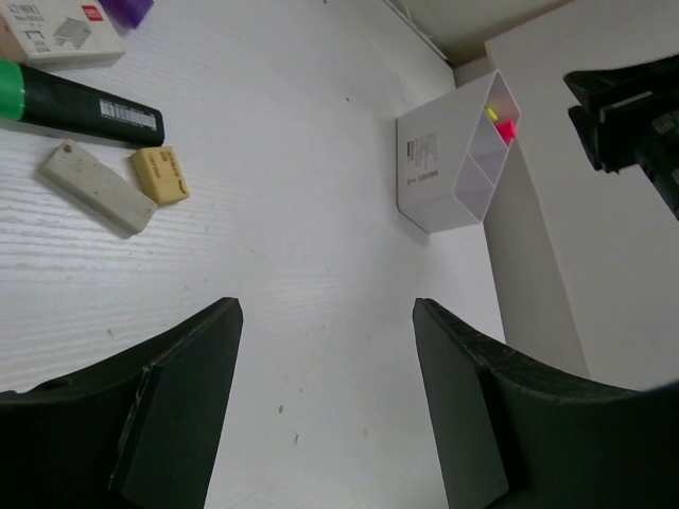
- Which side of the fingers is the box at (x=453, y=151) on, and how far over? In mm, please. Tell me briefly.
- Approximately 133 millimeters right.
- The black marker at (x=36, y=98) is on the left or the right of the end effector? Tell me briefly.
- Looks like left.
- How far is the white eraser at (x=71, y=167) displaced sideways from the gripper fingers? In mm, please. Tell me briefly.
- Roughly 127 millimeters left for the white eraser at (x=71, y=167).
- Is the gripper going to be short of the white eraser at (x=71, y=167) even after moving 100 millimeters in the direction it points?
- no
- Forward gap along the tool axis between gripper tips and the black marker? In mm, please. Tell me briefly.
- 98 millimeters from the fingertips.
